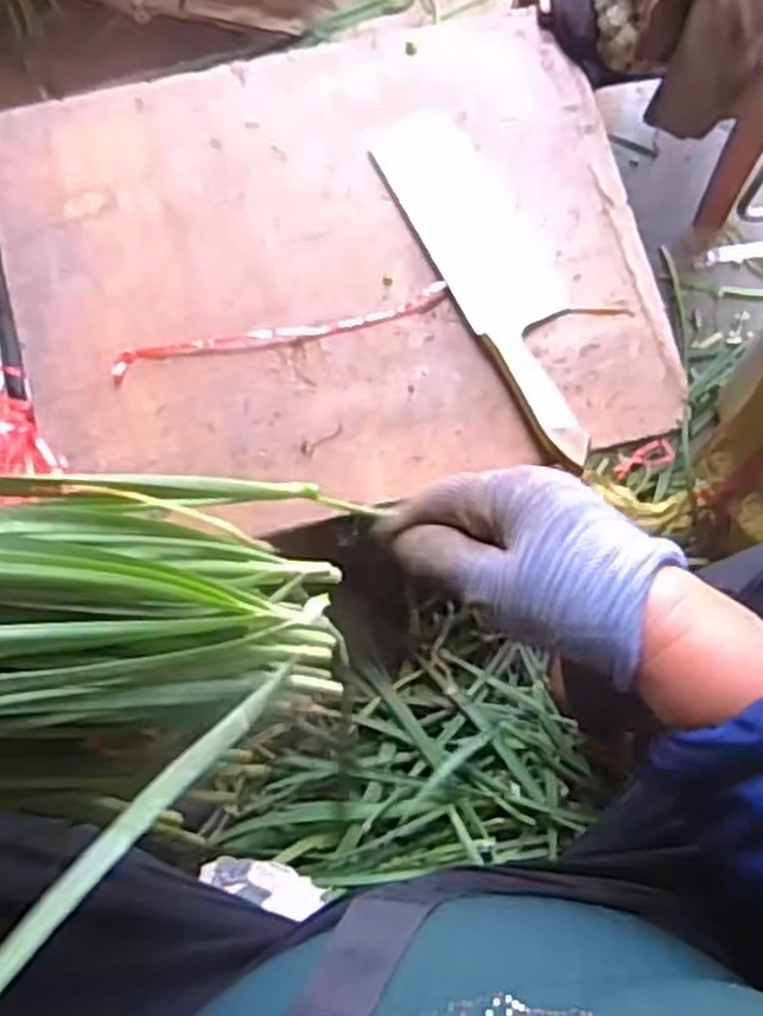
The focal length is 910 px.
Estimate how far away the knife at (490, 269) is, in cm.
63.6
